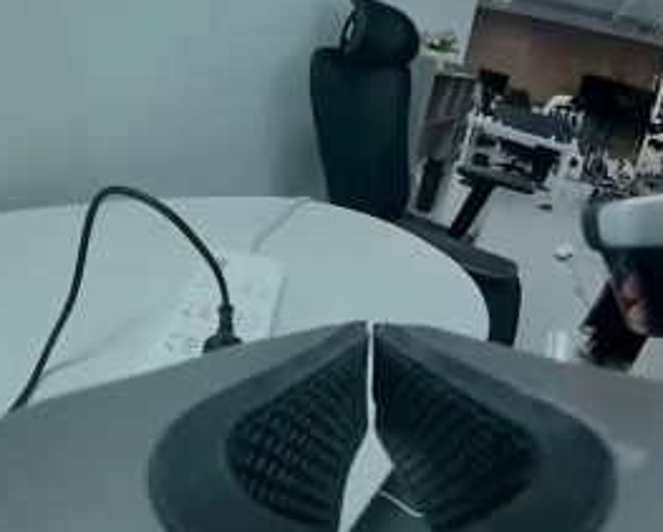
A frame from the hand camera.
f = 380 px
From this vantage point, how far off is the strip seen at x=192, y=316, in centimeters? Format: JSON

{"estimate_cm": 35.1}

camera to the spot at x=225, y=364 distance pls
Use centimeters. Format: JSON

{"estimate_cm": 9.9}

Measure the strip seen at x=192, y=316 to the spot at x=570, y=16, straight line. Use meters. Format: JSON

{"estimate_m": 4.791}

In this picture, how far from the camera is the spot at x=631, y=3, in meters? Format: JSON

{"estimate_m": 2.727}

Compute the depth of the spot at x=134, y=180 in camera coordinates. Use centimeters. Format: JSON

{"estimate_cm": 62.0}

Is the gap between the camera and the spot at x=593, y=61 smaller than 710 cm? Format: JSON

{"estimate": true}

